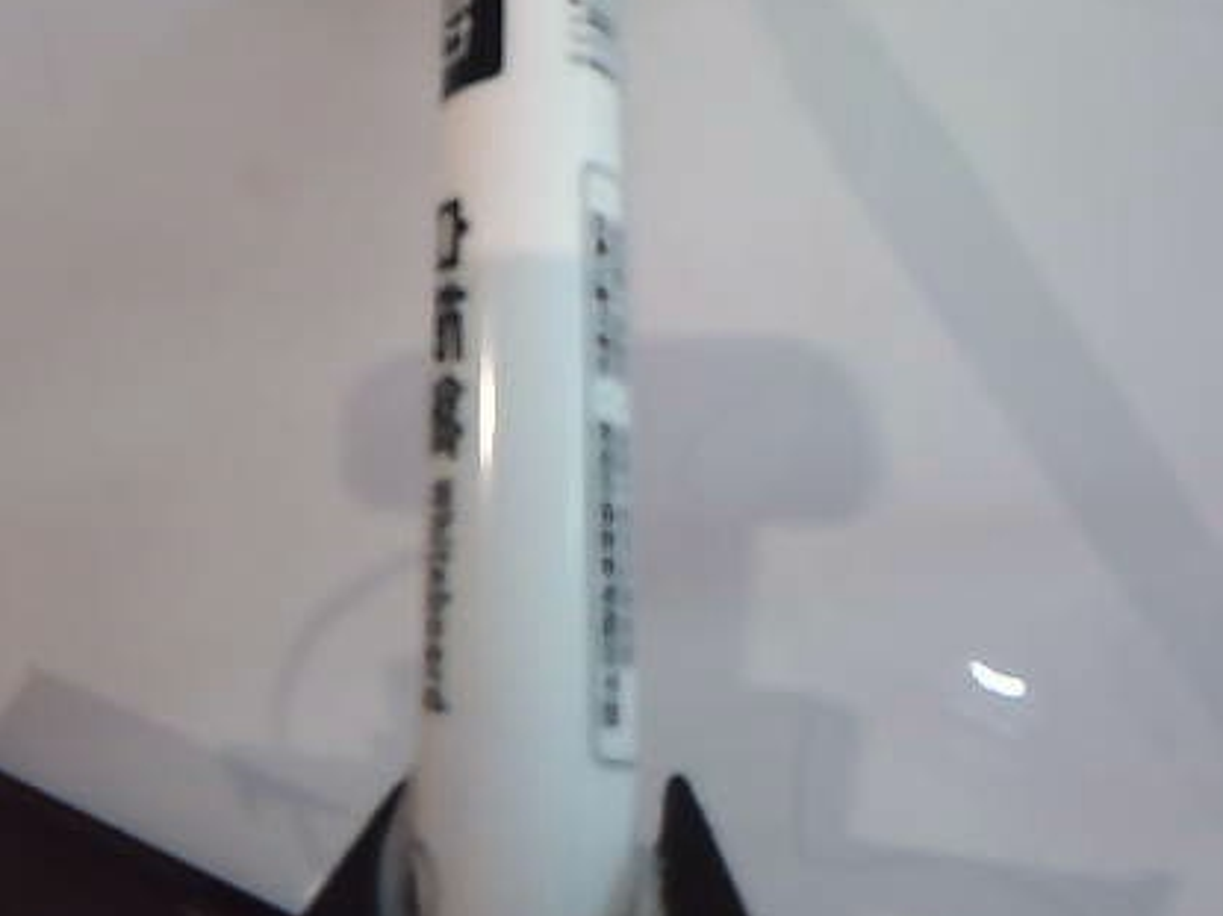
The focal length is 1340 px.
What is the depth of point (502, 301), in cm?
10.0
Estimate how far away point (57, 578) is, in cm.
32.4
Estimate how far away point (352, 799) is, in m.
0.334
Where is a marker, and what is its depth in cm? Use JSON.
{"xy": [523, 805], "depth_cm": 8.8}
